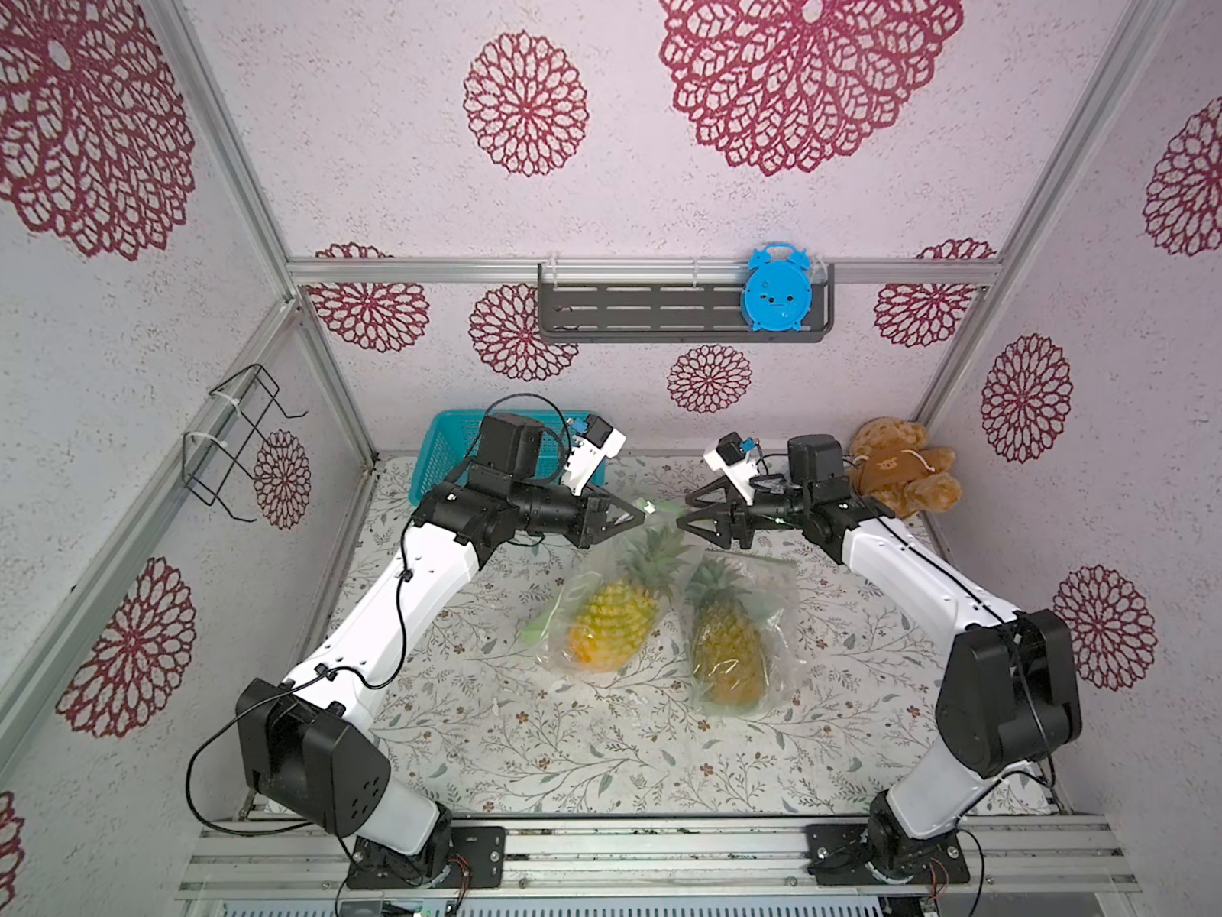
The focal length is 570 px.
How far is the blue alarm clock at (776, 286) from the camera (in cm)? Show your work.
Real size ≈ 10.5 cm
Edge pixels: (743, 286), (810, 286)
Apparent size = 810 − 743 = 67 px
Depth = focal length × real size / apparent size = 570 × 10.5 / 67 = 89.3 cm
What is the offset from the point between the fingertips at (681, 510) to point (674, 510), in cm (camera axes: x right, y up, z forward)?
-1.2, 0.1, -2.1
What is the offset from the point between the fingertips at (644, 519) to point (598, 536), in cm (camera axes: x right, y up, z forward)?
-5.6, -1.9, -4.4
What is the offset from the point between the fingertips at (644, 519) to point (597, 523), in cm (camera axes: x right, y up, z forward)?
-5.6, -0.4, -7.5
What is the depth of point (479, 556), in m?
0.546
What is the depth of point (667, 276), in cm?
94.6
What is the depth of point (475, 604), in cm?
100.8
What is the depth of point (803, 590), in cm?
102.3
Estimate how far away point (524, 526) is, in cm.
63.1
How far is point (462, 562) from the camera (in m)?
0.518
